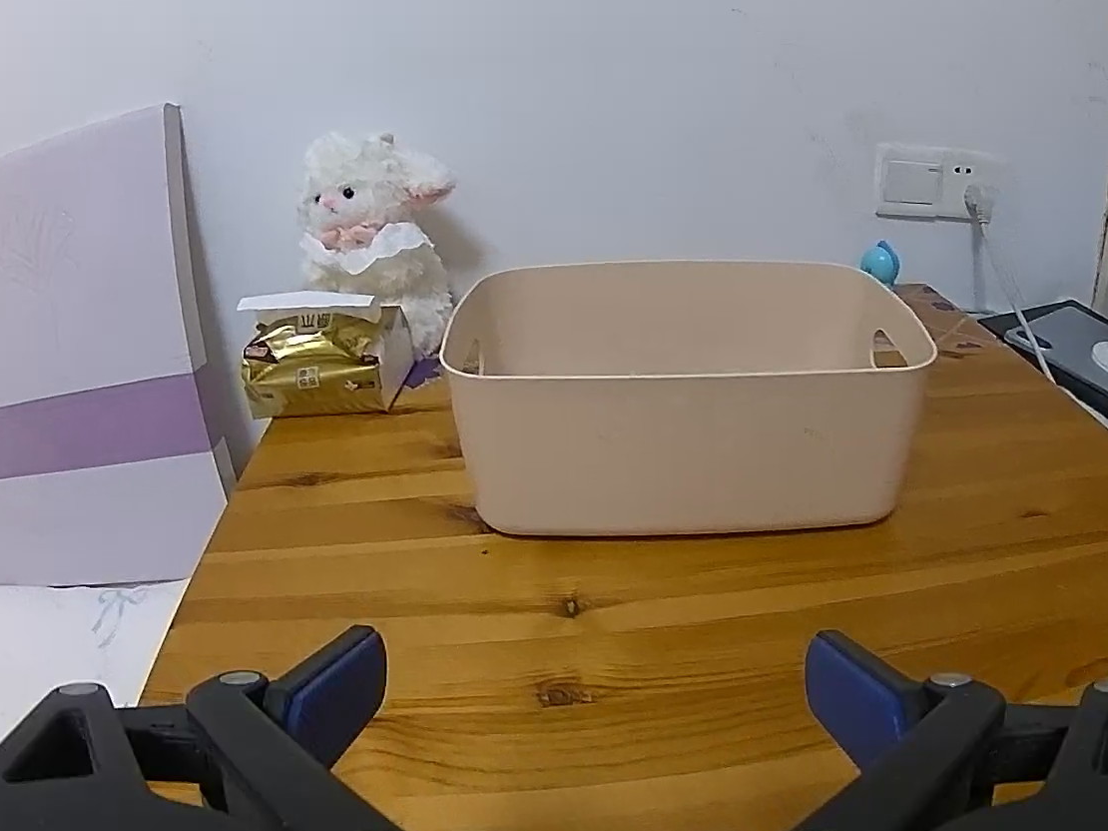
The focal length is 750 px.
What's the beige bin's width (inches)? Answer: 10.5
What is the distance between the camera and the plush lamb (inches)? Answer: 26.4
What's the 3D distance the plush lamb located at (372, 228) to the gold tissue pack located at (318, 366) (inches)? Answer: 6.0
